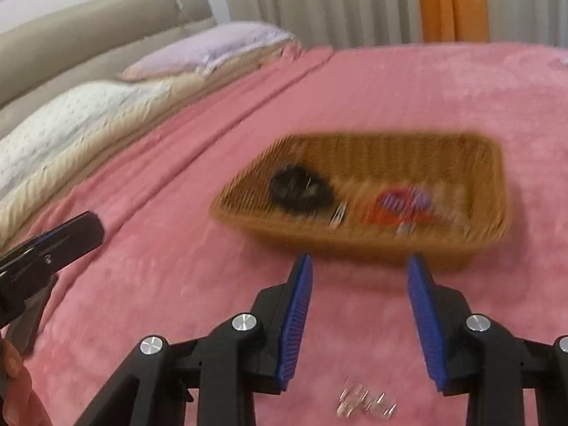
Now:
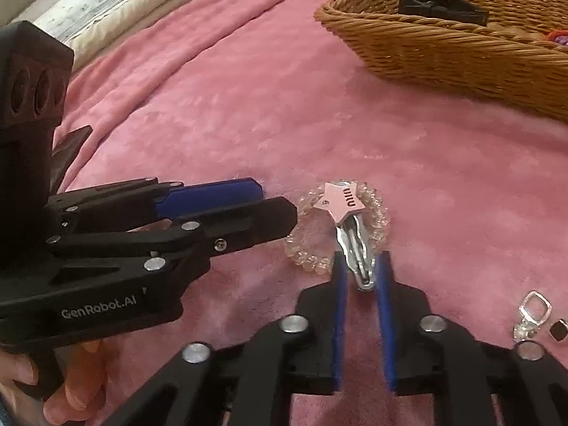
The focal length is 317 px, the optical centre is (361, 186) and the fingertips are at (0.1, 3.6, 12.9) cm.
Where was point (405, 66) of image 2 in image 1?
[275, 240]
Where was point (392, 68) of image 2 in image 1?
[268, 240]
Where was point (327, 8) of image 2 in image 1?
[216, 205]
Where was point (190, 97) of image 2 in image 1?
[133, 260]
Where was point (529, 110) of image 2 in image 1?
[360, 261]
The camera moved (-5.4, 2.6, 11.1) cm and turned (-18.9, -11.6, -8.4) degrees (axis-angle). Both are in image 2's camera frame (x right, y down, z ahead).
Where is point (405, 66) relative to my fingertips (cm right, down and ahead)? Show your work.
Same point in image 1: (275, 240)
Lens distortion: too large to triangulate
Depth ≈ 21.2 cm
Right of the camera ≈ 3.1 cm
Down from the camera ≈ -8.5 cm
Offset = (right, down, depth) - fingertips = (3.1, -8.5, 21.2) - (0.1, 3.6, 12.9) = (3.0, -12.1, 8.3) cm
If I closed now, would that point be between the fingertips? no
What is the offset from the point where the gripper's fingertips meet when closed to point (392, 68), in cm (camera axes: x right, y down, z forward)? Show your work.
Same point in image 1: (268, 240)
Lens distortion: too large to triangulate
Depth ≈ 22.1 cm
Right of the camera ≈ 2.2 cm
Down from the camera ≈ -8.7 cm
Offset = (right, down, depth) - fingertips = (2.2, -8.7, 22.1) - (0.1, 3.6, 12.9) = (2.1, -12.3, 9.2) cm
If I closed now, would that point be between the fingertips? no
